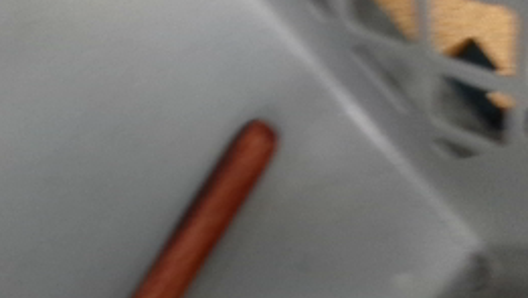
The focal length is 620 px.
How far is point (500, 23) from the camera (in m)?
0.203
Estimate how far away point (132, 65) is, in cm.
17.0
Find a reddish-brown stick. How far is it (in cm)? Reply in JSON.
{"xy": [164, 280], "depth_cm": 16.1}
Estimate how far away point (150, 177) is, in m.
0.169
